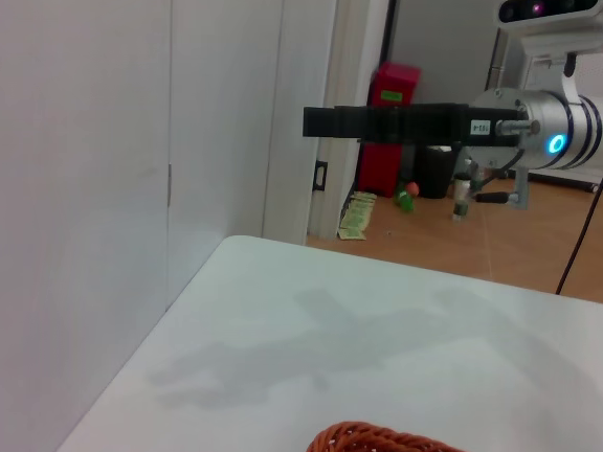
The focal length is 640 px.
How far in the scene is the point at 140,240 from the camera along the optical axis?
0.550 metres

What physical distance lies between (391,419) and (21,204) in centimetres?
33.8

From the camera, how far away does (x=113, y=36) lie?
44.3 centimetres

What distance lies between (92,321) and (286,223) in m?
0.797

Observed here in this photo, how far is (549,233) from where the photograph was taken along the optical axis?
2.716 metres

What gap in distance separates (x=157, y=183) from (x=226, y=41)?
0.215 metres

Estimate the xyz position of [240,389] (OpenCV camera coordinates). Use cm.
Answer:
(-5.3, 14.1, 54.8)

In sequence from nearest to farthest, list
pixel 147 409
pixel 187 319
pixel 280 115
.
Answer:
pixel 147 409
pixel 187 319
pixel 280 115

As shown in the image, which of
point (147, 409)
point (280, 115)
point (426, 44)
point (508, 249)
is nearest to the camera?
point (147, 409)

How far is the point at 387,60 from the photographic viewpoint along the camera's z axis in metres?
3.062

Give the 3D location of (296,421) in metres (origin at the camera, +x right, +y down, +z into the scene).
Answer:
(-0.004, 0.159, 0.521)

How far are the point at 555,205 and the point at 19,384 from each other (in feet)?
9.764

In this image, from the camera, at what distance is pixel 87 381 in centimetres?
49.1

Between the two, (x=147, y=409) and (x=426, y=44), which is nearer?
(x=147, y=409)

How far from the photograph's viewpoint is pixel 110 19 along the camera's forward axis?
43.5 centimetres

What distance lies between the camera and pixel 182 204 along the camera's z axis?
638 mm

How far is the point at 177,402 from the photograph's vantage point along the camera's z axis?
52.4cm

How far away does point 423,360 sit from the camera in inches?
24.30

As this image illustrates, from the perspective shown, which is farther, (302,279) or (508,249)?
(508,249)

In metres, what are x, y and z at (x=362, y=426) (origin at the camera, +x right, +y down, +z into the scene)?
(0.038, 0.124, 0.396)

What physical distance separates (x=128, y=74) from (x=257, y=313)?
0.287 metres

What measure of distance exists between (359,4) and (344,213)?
39.36 inches

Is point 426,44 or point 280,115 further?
point 426,44
